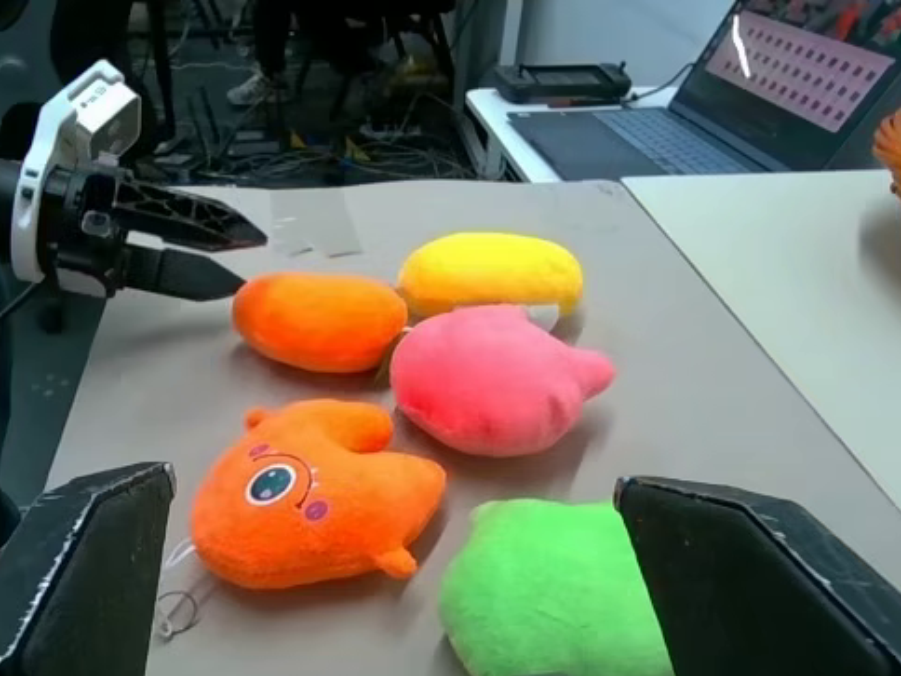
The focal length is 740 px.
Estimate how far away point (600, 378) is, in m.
0.350
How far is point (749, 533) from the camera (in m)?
0.074
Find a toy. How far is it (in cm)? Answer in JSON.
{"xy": [484, 380], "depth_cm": 32.6}
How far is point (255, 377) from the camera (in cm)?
40.7
